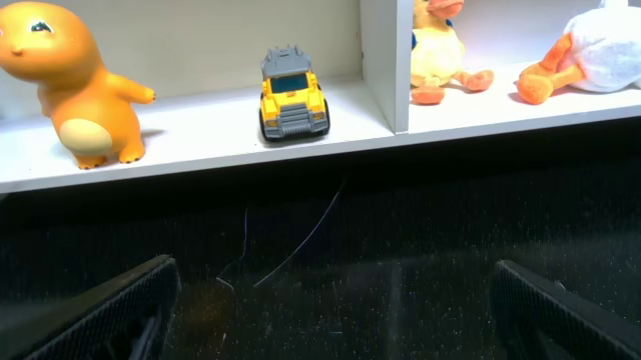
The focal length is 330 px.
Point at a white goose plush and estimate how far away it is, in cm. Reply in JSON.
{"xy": [591, 63], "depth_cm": 28.6}
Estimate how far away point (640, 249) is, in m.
0.281
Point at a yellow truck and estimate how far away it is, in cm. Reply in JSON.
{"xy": [294, 111], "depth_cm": 27.8}
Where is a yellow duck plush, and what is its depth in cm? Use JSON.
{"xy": [439, 49], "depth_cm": 32.5}
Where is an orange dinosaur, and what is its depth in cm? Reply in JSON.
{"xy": [50, 54], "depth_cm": 24.4}
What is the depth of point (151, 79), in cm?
44.8
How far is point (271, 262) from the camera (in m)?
0.316
